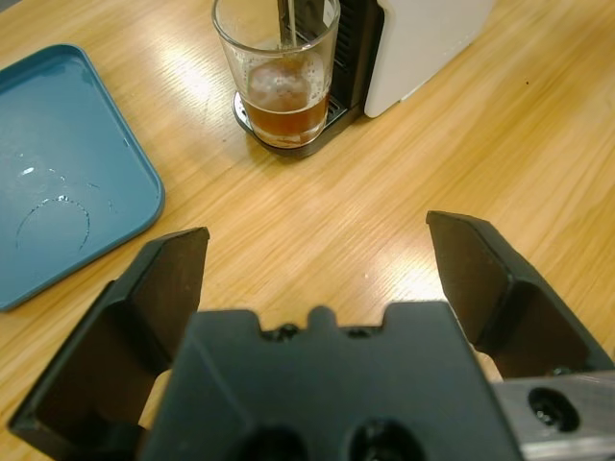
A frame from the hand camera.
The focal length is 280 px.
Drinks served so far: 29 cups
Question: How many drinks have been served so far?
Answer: 29 cups

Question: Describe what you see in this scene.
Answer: An open dark gripper is over a light wooden table. A blue tray with wet marks on it is on the left, and near the top a clear glass is being filled with a brown liquid. The glass is on the black base of a device with a white side panel.

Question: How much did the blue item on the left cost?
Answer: The photo can't show what the blue tray cost.

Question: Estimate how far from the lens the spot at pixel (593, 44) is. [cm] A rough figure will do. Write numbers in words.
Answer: Thirty-two centimetres

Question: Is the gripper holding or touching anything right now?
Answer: No, the gripper's jaws are open and nothing is between them.

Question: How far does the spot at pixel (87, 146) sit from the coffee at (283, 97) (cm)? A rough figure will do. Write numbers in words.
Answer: Nineteen centimetres

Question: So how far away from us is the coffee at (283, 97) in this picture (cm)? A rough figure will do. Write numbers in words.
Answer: Eighteen centimetres

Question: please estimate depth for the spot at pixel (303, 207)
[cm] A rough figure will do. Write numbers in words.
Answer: Twenty-four centimetres

